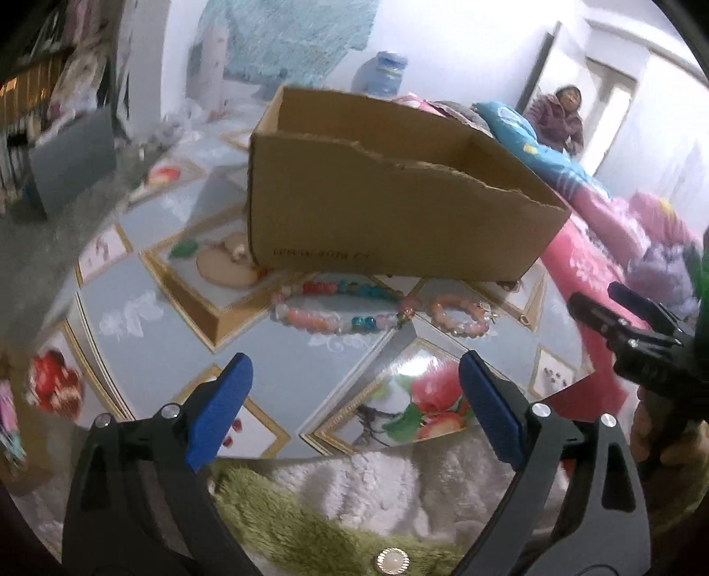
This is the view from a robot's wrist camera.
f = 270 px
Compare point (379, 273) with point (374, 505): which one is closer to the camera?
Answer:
Point (374, 505)
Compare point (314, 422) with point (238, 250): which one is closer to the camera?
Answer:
Point (314, 422)
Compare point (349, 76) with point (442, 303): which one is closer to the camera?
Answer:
Point (442, 303)
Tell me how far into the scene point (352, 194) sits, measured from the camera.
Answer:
17.1 cm
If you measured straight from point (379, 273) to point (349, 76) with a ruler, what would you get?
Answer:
228.4 cm
